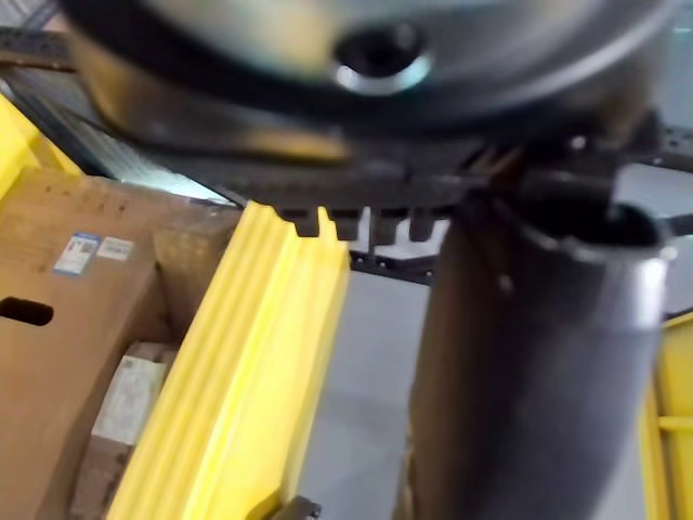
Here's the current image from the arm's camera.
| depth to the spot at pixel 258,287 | 22.7 cm |
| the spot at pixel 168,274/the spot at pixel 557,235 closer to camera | The spot at pixel 557,235 |
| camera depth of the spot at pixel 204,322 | 21.7 cm |
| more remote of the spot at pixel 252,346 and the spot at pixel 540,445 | The spot at pixel 252,346 |
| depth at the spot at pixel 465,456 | 6.0 cm |
